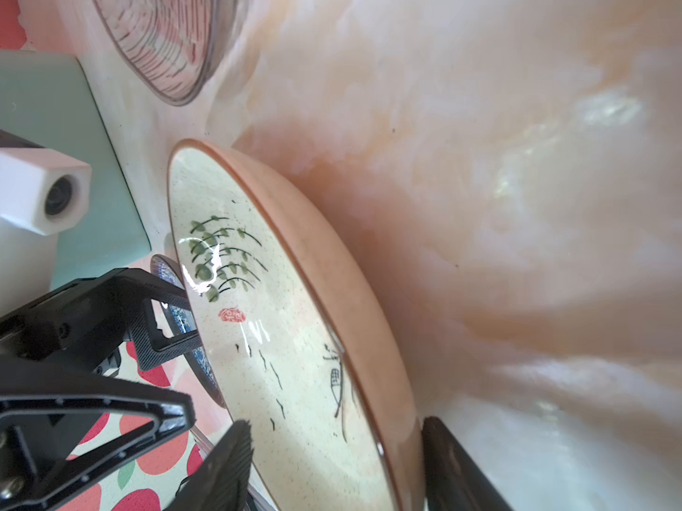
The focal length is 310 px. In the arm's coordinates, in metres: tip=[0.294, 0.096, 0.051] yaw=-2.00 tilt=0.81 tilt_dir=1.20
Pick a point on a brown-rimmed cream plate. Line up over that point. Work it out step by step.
Brown-rimmed cream plate: at (290, 319)
Going straight down, the gripper lands at: (405, 362)
Error right in the image: about -0.066 m
Error up in the image: about -0.017 m (as if seen from straight overhead; perspective puts the point's pixel above the landing spot)
Image right, in the arm's axes = (cos(yaw), sin(yaw)) = (cos(-2.00), sin(-2.00)) = (-0.416, -0.909)
Image up, in the arm's axes = (-sin(yaw), cos(yaw)) = (0.909, -0.416)
Move = error right * image right + error up * image up = -0.066 * (-0.416, -0.909) + (-0.017) * (0.909, -0.416) = (0.012, 0.067) m
Target = tip + move = (0.294, 0.096) + (0.012, 0.067) = (0.306, 0.163) m
Distance to move = sqrt(0.012^2 + 0.067^2) = 0.068 m
Lined up before the move (within 0.02 m)? 0.068 >= 0.02, so no
